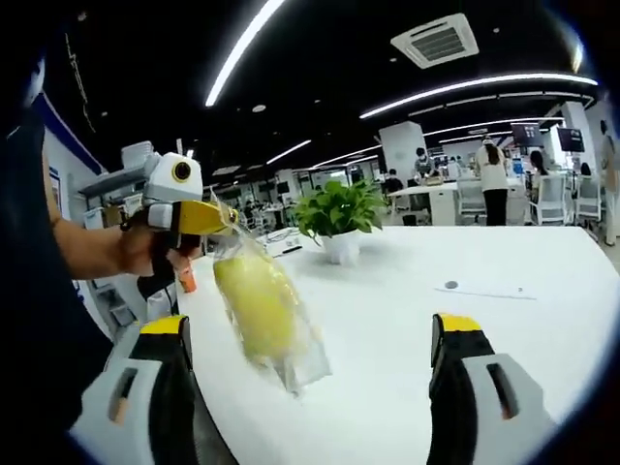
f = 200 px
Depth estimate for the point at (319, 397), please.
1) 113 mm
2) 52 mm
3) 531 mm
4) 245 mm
4)
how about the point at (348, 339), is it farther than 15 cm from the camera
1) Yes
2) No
1)
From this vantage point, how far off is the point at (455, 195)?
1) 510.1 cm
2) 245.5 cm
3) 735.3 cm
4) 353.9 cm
2)
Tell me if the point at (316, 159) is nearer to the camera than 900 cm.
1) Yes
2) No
1)
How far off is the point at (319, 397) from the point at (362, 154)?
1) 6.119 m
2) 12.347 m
1)
